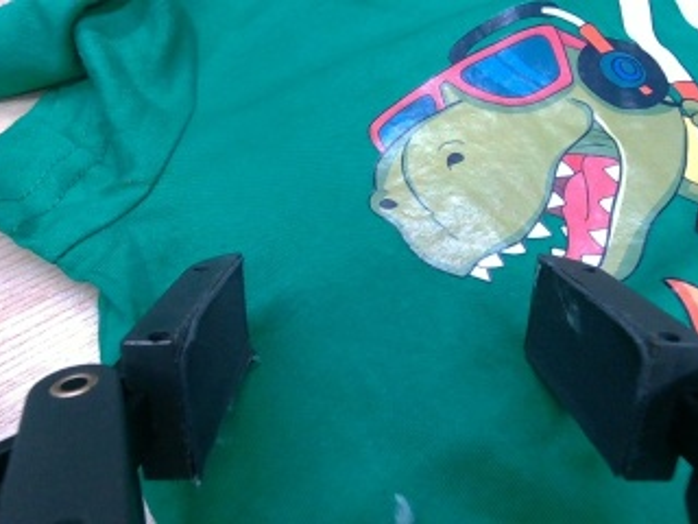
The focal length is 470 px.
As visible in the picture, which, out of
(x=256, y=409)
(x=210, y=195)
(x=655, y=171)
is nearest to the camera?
(x=256, y=409)

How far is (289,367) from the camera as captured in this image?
0.089 meters

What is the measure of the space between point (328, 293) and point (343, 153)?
0.040m

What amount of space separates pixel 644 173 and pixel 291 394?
0.111 meters

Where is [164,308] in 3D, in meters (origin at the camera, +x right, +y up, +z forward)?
(-0.028, -0.007, 0.071)

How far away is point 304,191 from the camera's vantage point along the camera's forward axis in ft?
0.359

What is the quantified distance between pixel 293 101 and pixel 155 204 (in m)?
0.049

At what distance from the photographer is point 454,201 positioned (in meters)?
0.122

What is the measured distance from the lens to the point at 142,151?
4.50 inches

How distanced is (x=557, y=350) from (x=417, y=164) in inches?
2.54

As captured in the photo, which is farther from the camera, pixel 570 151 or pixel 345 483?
pixel 570 151

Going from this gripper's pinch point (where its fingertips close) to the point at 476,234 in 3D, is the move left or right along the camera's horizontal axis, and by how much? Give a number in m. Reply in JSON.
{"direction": "right", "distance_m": 0.023}

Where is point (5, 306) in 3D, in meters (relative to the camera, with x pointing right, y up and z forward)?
(-0.081, -0.011, 0.109)

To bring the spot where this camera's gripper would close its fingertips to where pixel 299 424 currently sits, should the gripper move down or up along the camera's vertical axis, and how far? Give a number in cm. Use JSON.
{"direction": "down", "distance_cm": 2.2}

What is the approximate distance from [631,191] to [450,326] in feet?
0.232

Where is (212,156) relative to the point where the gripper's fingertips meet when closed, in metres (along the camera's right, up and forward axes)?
(-0.042, 0.033, 0.004)

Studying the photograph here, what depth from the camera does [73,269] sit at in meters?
0.100

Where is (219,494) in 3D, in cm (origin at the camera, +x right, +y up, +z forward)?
(-2.2, -3.9, 7.8)

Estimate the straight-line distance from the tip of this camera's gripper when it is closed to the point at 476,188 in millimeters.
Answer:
38

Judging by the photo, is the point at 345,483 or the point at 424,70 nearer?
the point at 345,483

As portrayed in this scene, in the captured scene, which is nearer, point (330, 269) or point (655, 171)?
point (330, 269)

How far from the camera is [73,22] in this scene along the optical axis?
11.7cm

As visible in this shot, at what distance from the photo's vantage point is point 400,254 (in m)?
0.104

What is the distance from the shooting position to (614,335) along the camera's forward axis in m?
0.068

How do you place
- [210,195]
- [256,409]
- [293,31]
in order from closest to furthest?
[256,409], [210,195], [293,31]

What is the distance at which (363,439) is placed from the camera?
0.269 ft

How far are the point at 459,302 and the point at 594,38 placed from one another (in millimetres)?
116
